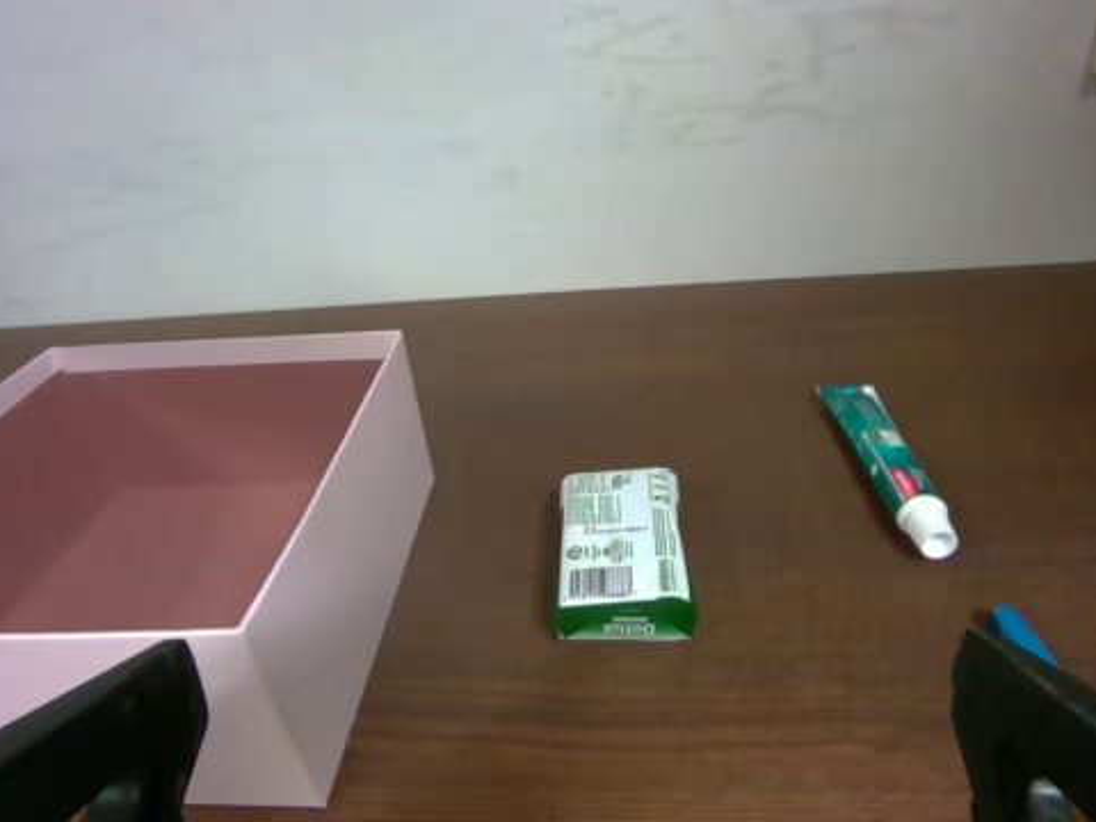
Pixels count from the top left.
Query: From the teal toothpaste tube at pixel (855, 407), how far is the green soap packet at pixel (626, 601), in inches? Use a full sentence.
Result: The distance from the teal toothpaste tube at pixel (855, 407) to the green soap packet at pixel (626, 601) is 7.9 inches.
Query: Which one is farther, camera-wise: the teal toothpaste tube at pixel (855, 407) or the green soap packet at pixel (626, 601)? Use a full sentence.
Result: Of the teal toothpaste tube at pixel (855, 407) and the green soap packet at pixel (626, 601), the one with the larger depth is the teal toothpaste tube.
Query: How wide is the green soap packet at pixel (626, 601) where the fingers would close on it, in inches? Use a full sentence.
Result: To fit around the green soap packet at pixel (626, 601), the fingers should spread 2.0 inches.
